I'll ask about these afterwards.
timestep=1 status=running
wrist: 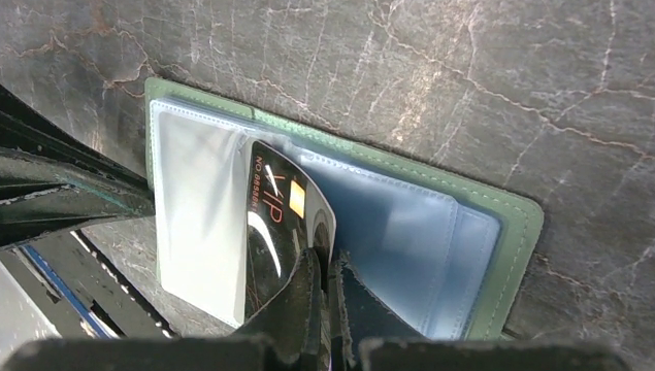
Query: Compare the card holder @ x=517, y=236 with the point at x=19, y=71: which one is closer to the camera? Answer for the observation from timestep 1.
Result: The card holder @ x=517, y=236, by the look of it.
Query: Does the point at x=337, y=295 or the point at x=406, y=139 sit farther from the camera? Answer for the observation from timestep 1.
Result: The point at x=406, y=139, it's more distant.
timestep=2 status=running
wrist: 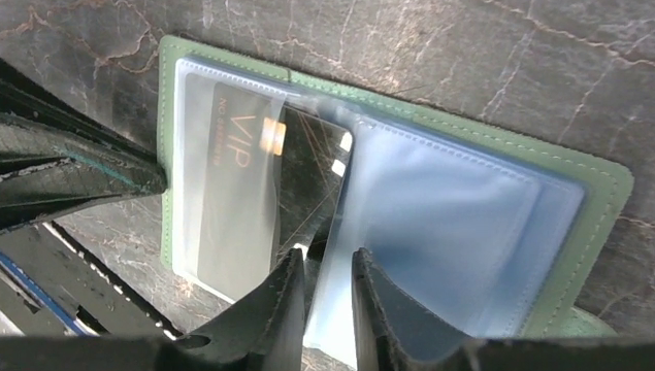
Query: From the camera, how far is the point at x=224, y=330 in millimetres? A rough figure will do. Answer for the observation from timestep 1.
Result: 215 mm.
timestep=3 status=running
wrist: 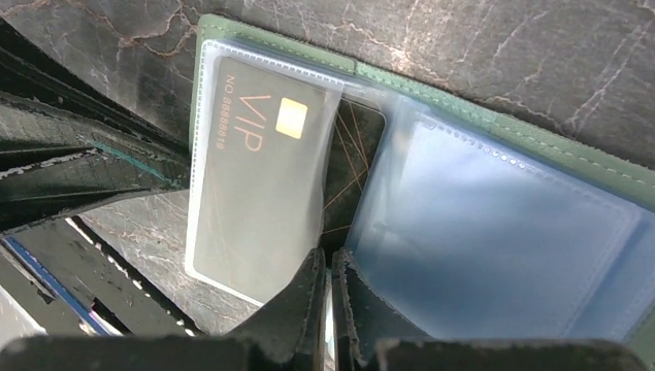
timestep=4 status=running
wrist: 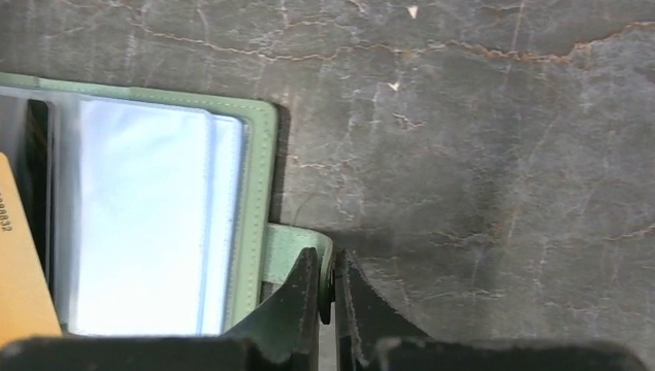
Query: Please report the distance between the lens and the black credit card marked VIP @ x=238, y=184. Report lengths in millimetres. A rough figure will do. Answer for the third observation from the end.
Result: The camera is 167 mm from the black credit card marked VIP @ x=238, y=184.
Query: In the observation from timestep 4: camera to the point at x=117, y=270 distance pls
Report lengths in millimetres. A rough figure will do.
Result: Somewhere near 170 mm.
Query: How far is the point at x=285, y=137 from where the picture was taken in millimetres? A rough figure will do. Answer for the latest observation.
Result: I'd say 158 mm.
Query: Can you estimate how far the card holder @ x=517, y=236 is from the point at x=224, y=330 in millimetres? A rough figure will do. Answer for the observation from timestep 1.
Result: Looks like 151 mm.
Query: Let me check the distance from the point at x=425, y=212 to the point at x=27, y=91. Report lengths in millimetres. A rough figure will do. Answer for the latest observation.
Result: I get 157 mm.
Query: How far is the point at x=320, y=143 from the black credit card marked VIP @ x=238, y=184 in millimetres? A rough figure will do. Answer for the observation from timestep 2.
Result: 40 mm
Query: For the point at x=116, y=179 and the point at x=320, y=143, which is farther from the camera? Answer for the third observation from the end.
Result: The farther one is the point at x=116, y=179.
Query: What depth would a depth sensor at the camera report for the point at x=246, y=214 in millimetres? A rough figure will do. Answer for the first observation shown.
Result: About 172 mm from the camera.
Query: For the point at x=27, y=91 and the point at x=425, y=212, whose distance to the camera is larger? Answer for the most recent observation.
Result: Probably the point at x=27, y=91.
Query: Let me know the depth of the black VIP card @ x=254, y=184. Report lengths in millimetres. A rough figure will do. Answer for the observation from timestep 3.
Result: Roughly 149 mm.
